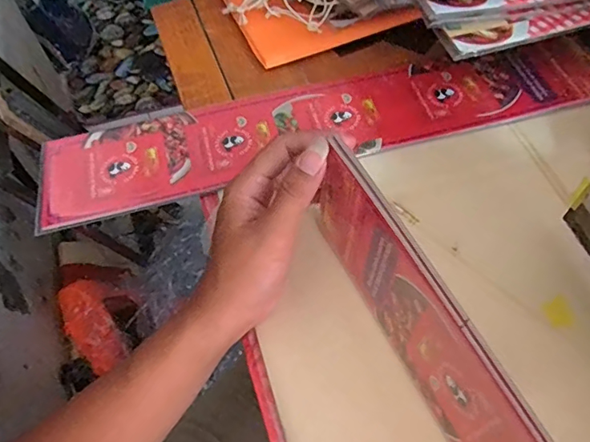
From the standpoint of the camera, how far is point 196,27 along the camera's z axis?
1.873ft

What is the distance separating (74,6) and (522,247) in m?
1.86

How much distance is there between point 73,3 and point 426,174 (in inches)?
70.20

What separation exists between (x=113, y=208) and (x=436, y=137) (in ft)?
0.99

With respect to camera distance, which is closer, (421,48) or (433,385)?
(433,385)

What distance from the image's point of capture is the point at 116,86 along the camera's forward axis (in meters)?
1.69

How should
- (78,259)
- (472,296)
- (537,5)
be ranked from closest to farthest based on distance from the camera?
(472,296) < (537,5) < (78,259)

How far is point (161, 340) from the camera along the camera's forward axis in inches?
13.61

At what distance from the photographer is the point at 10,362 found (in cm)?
87.2

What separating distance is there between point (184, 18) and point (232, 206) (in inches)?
13.23

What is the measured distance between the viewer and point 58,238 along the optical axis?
1.22m

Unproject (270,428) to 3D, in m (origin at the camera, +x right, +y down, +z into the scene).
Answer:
(-0.017, 0.146, 0.349)

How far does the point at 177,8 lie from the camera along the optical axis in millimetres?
595

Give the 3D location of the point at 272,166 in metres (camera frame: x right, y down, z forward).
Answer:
(-0.016, -0.039, 0.353)

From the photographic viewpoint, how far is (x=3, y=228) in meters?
1.03

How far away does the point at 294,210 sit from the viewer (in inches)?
13.12

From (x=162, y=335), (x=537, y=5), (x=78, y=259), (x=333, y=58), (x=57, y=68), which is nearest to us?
(x=162, y=335)

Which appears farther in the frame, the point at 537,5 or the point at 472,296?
the point at 537,5

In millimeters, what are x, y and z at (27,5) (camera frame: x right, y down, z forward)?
(-857, -693, 1625)

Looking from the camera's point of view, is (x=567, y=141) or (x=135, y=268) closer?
(x=567, y=141)

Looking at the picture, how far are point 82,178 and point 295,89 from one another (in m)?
0.22

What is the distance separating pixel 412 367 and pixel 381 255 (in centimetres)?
8.2

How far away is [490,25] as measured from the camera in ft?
1.42
